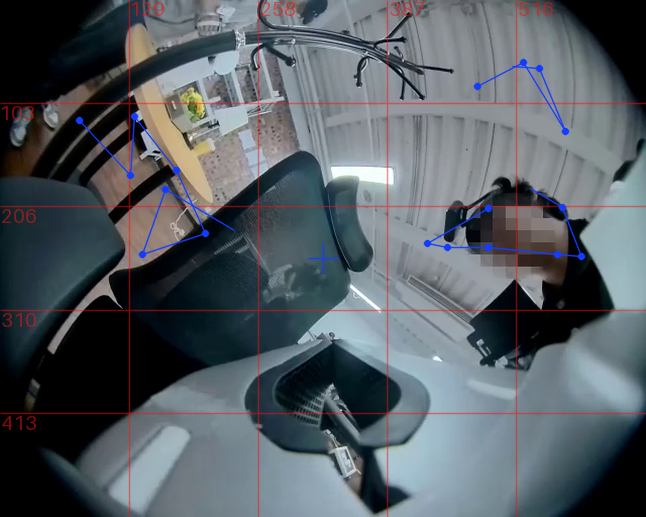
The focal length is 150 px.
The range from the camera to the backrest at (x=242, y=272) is 0.9 feet.
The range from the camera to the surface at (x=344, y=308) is 13.5 feet.
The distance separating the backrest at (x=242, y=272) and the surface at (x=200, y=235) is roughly 0.4 feet.
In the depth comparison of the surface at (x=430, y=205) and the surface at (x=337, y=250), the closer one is the surface at (x=337, y=250).
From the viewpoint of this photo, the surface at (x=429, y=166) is 4.5 feet away.
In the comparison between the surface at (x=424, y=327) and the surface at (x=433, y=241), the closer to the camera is the surface at (x=433, y=241).
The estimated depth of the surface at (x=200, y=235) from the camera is 0.7 feet.
